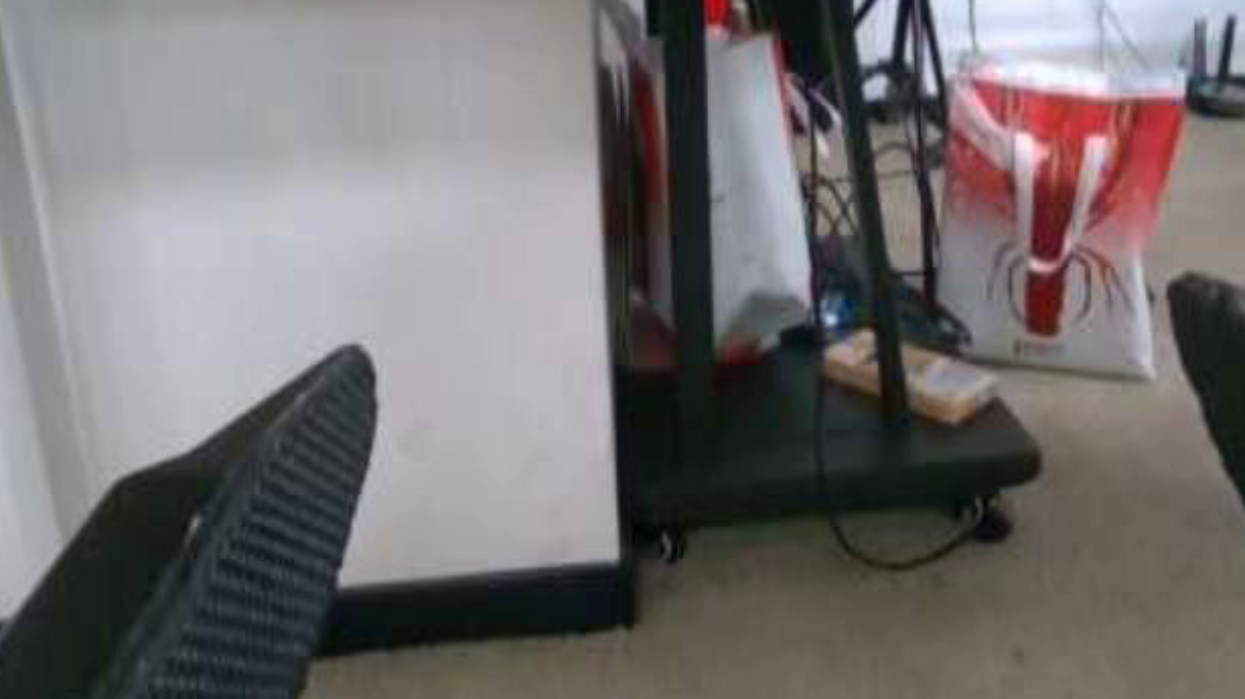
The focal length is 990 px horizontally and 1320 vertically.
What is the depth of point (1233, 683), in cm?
80.8
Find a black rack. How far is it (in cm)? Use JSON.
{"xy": [720, 446], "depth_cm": 101.1}
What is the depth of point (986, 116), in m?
1.317
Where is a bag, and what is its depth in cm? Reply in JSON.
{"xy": [1059, 152], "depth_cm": 127.4}
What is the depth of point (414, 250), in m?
0.820
